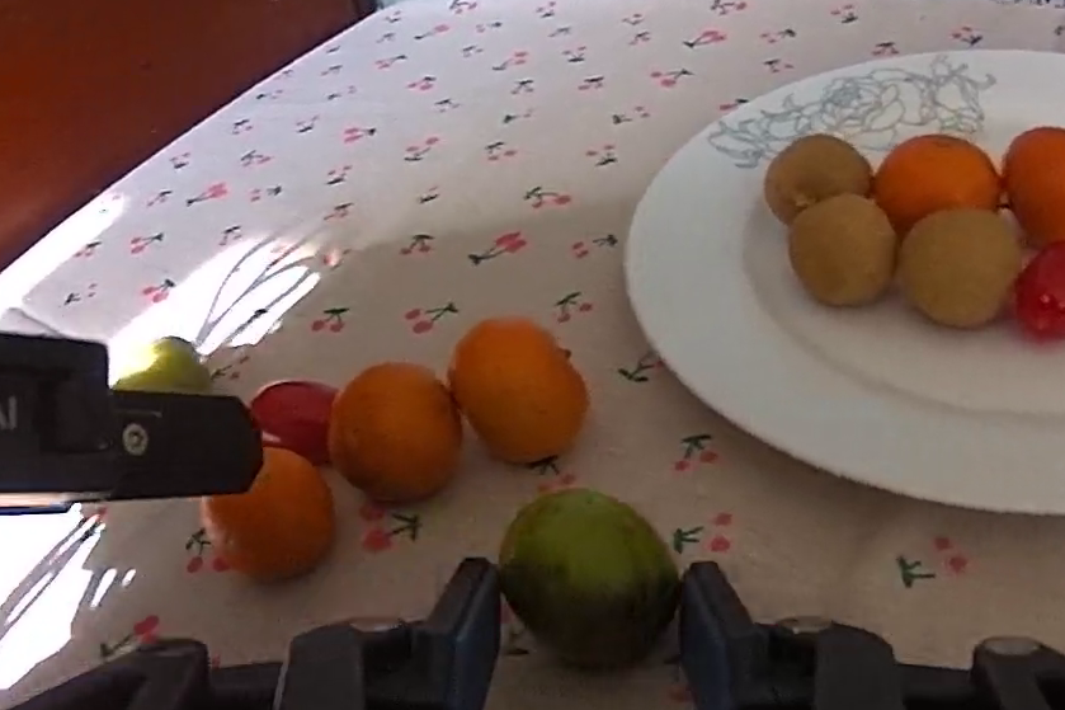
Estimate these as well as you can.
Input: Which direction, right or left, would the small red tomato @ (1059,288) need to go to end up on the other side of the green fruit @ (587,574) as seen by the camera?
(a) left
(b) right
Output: a
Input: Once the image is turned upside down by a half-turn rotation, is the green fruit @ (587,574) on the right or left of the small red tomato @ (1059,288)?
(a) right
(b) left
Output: a
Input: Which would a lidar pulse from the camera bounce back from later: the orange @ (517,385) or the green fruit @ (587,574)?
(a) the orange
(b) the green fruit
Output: a
